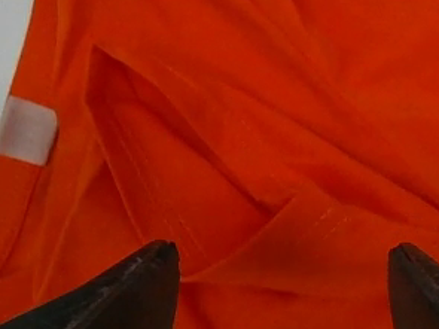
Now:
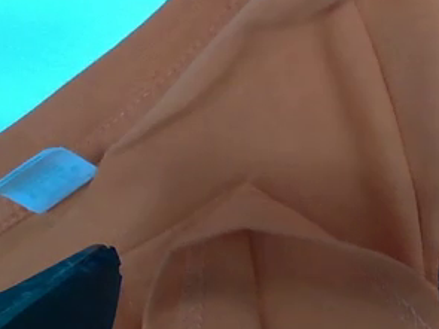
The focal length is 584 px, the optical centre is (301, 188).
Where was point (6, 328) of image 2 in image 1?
on the gripper
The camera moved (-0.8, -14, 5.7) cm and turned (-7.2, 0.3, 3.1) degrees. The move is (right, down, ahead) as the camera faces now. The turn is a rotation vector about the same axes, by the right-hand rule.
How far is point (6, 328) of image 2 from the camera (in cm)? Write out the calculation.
Match in image 1: it moves with the camera, so can't triangulate
Estimated depth ~ 9.2 cm
